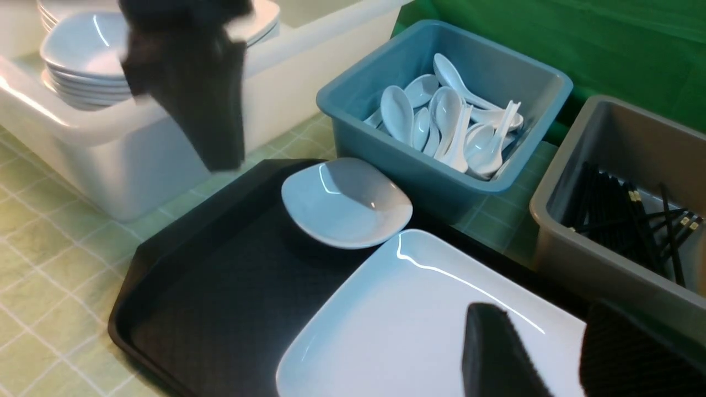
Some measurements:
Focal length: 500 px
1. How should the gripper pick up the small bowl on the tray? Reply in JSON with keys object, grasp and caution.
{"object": "small white bowl", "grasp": "pinch the rim with one finger inside and one outside", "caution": "smooth glossy surface may slip, so close gently and lift slowly"}
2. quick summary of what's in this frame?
A dark tray holding a white plate and a small white bowl sits on a tiled-pattern surface, surrounded by bins of stacked bowls, white spoons and dark utensils, with dark gripper parts in the foreground.
3. From this vantage point, how far off is the plate located at 397,319? A rough figure will do.
approximately 450 millimetres
4. Please tell me the depth of the dish located at 347,202 as seen from the camera. A rough figure will do.
approximately 538 millimetres
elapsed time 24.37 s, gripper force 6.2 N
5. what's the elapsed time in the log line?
24.37 s
6. Compare point 257,60 with point 288,142: which one is closer to the camera?
point 257,60
7. Could you estimate how far the tray located at 220,286 is from the camera? A rough figure will do.
approximately 462 millimetres
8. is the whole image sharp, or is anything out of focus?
Dark part at upper left is blurry
